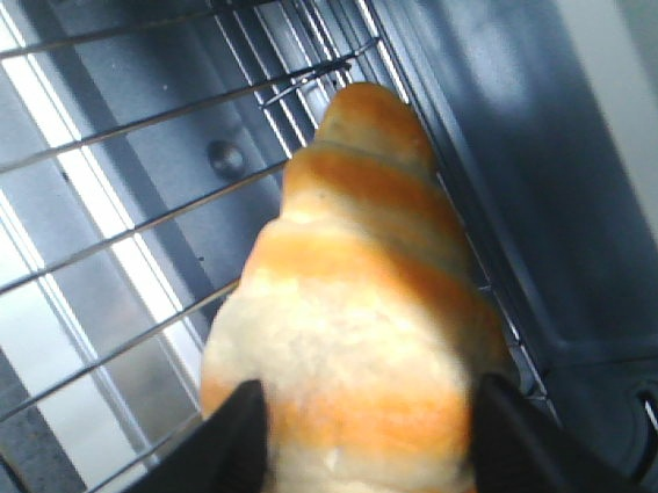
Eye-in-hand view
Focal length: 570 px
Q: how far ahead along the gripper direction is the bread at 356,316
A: About 0.006 m.
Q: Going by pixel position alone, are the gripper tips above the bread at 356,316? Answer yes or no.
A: No.
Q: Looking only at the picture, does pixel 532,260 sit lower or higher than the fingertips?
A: Higher.
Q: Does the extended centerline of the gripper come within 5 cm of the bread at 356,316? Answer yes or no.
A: Yes.
